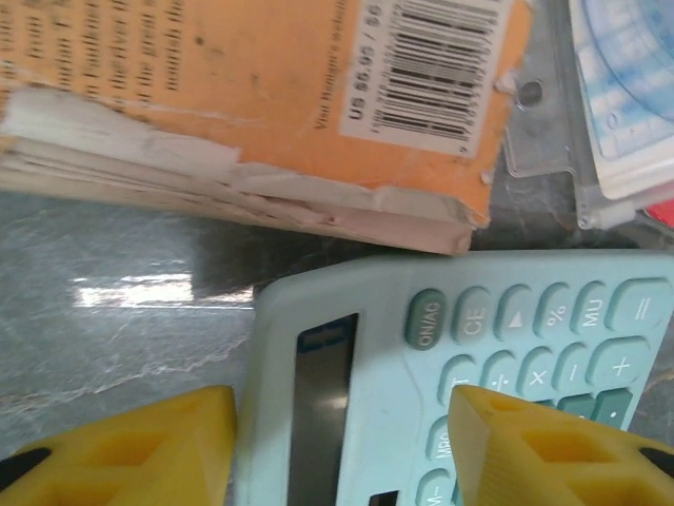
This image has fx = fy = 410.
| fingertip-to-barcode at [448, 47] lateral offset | right by 2 centimeters |
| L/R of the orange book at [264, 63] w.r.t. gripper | left |
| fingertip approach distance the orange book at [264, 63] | 2 centimeters |
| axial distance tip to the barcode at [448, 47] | 3 centimeters |
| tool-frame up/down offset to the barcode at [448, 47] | up by 7 centimeters |
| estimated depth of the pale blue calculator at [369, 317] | 10 centimeters |
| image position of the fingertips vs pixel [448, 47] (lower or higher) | lower |
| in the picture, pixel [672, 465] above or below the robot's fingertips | below |
